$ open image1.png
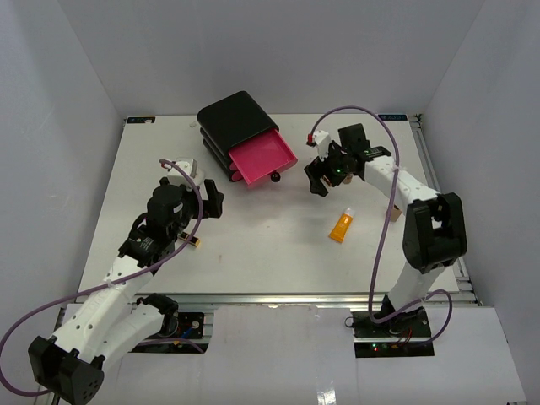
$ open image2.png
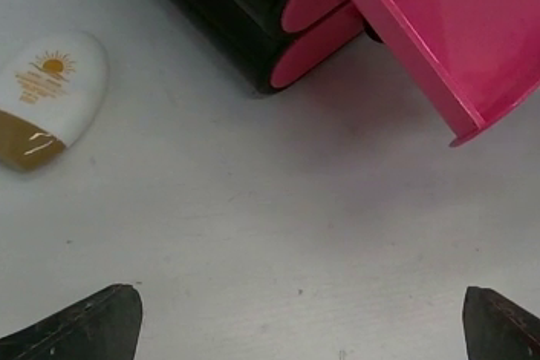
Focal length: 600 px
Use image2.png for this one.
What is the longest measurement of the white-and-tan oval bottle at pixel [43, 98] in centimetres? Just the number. 9.7
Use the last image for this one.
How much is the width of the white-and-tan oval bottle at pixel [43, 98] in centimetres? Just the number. 5.7
